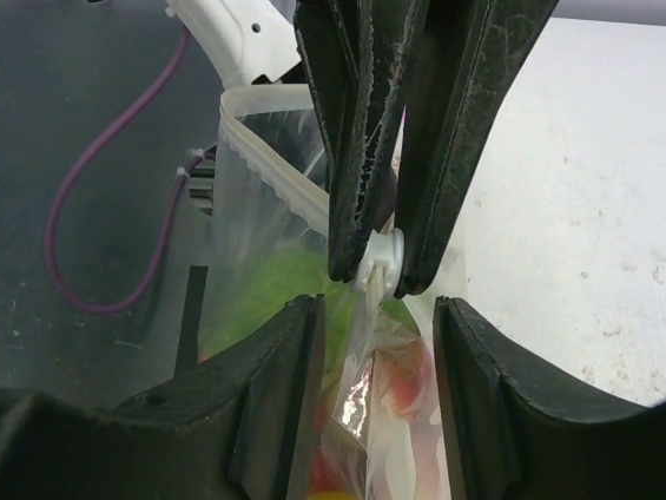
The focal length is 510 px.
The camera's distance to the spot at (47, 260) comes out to 48.9 cm.
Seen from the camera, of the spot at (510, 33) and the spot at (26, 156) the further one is the spot at (26, 156).
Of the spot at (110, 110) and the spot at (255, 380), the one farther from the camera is the spot at (110, 110).
